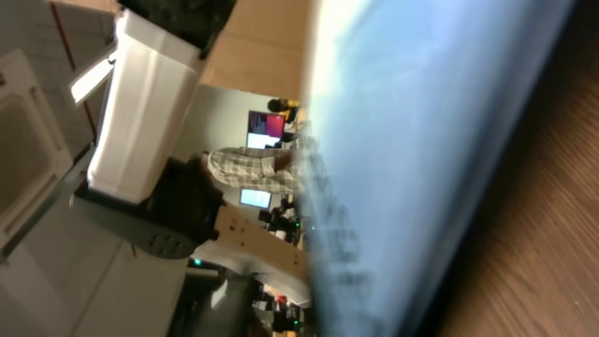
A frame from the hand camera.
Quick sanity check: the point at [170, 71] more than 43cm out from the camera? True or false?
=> False.
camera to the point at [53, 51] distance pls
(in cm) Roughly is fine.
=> 261
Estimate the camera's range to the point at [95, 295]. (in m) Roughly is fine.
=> 3.10
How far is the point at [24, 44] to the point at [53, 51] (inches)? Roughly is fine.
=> 10
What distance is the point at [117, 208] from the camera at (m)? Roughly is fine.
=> 0.28
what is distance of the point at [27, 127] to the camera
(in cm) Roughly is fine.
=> 211
